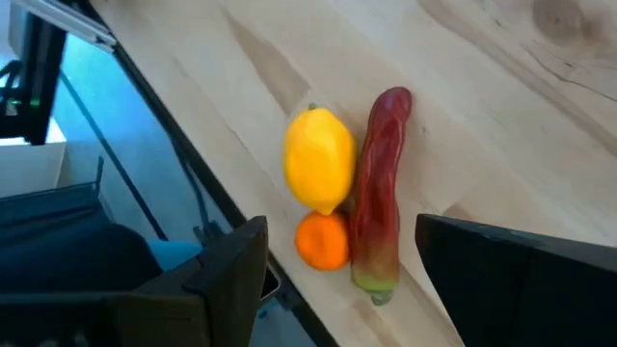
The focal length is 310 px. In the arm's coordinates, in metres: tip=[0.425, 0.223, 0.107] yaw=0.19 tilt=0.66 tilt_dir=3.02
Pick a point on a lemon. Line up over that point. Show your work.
Lemon: pixel (320, 169)
Going straight down, the gripper lands at: (433, 180)
Gap right in the image ≈ -0.051 m
Gap up in the image ≈ 0.008 m
Image right, in the arm's axes = (cos(yaw), sin(yaw)) = (cos(0.19), sin(0.19)) = (0.982, 0.189)
Image up, in the arm's axes = (-sin(yaw), cos(yaw)) = (-0.189, 0.982)
Move = gap right × image right + gap up × image up = -0.051 × (0.982, 0.189) + 0.008 × (-0.189, 0.982) = (-0.052, -0.002) m
Goal = tip + move = (0.425, 0.223) + (-0.052, -0.002) = (0.373, 0.221) m
Length of the move = √((-0.052)² + (-0.002)²) = 0.052 m
Lined up already (within 0.02 m)? 0.052 ≥ 0.02, so no
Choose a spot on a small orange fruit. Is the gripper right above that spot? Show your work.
Small orange fruit: pixel (323, 240)
Going straight down, the gripper lands at: (433, 180)
Gap right in the image ≈ -0.058 m
Gap up in the image ≈ -0.042 m
Image right, in the arm's axes = (cos(yaw), sin(yaw)) = (cos(0.19), sin(0.19)) = (0.982, 0.189)
Image up, in the arm's axes = (-sin(yaw), cos(yaw)) = (-0.189, 0.982)
Move = gap right × image right + gap up × image up = -0.058 × (0.982, 0.189) + (-0.042) × (-0.189, 0.982) = (-0.049, -0.052) m
Goal = tip + move = (0.425, 0.223) + (-0.049, -0.052) = (0.376, 0.171) m
Length of the move = √((-0.049)² + (-0.052)²) = 0.071 m
Lined up (within 0.02 m)? 0.071 ≥ 0.02, so no
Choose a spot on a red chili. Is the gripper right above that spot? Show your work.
Red chili: pixel (380, 201)
Going straight down, the gripper lands at: (433, 180)
Gap right in the image ≈ -0.019 m
Gap up in the image ≈ -0.010 m
Image right, in the arm's axes = (cos(yaw), sin(yaw)) = (cos(0.19), sin(0.19)) = (0.982, 0.189)
Image up, in the arm's axes = (-sin(yaw), cos(yaw)) = (-0.189, 0.982)
Move = gap right × image right + gap up × image up = -0.019 × (0.982, 0.189) + (-0.010) × (-0.189, 0.982) = (-0.017, -0.013) m
Goal = tip + move = (0.425, 0.223) + (-0.017, -0.013) = (0.408, 0.210) m
Length of the move = √((-0.017)² + (-0.013)²) = 0.021 m
Lined up (within 0.02 m)? 0.021 ≥ 0.02, so no
